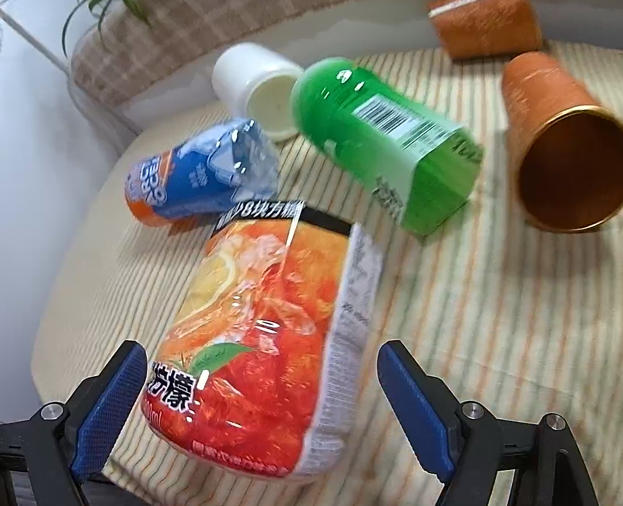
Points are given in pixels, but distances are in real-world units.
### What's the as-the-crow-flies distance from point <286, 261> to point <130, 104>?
~52.2 centimetres

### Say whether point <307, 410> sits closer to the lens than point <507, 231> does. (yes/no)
Yes

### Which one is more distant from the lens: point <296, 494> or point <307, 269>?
Point <296, 494>

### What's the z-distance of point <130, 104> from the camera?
~45.1 centimetres

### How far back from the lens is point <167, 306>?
~23.3 centimetres

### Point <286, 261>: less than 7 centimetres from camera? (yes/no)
No

